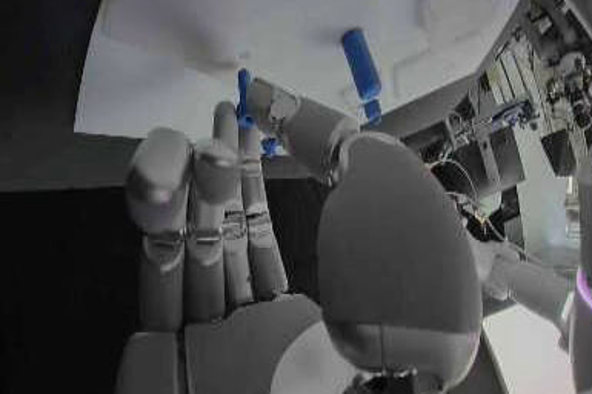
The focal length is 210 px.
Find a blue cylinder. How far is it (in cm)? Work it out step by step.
Location: (357, 54)
Edge pixels: (349, 30), (373, 97)
Size in the image = √((373 - 349)² + (97 - 30)²) = 71 px
Actual size ≈ 4.2 cm
Distance = focal length × actual size / size in the image = 210 × 4.2 / 71 = 12.4 cm
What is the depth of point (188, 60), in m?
0.108
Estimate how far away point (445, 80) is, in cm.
27.1
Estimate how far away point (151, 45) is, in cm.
8.6
